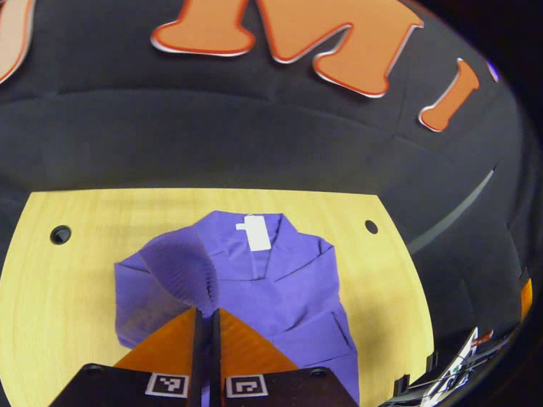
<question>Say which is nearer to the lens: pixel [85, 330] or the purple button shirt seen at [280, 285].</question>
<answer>pixel [85, 330]</answer>
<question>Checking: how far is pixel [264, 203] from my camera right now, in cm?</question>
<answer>62.9 centimetres</answer>
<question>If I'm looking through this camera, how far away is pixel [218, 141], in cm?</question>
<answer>41.7 centimetres</answer>
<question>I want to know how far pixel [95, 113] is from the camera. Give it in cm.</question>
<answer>25.9 centimetres</answer>
